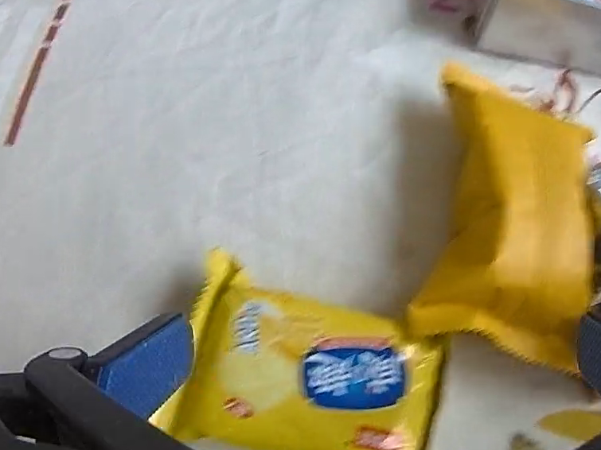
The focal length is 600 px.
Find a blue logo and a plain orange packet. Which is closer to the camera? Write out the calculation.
Blue logo: pixel (309, 386), depth: about 17.3 cm
Plain orange packet: pixel (512, 226), depth: about 19.3 cm
Depths: 17.3 < 19.3
Closer to the camera: blue logo
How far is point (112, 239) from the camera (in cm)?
20.3
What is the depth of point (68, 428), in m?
0.073
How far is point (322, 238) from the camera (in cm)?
22.0
